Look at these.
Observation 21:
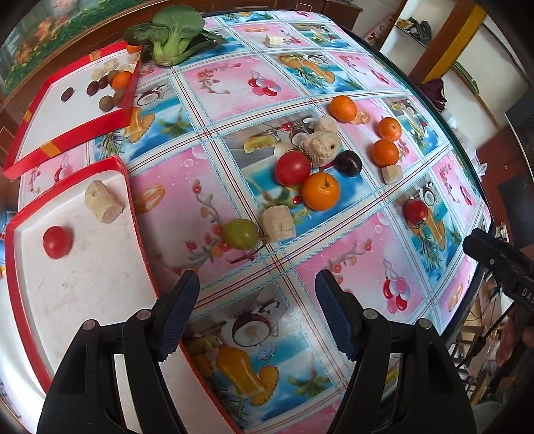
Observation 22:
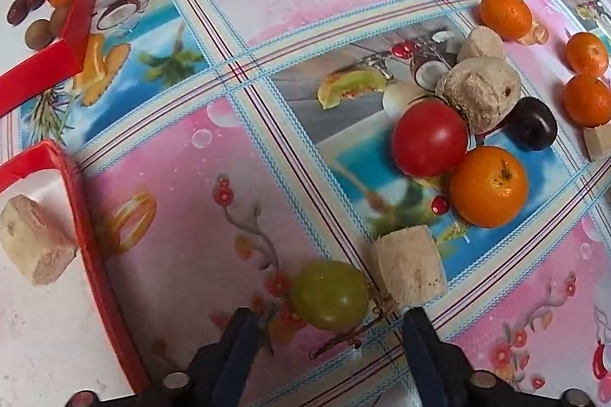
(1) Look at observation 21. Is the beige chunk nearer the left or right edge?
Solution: left
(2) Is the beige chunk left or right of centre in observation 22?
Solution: right
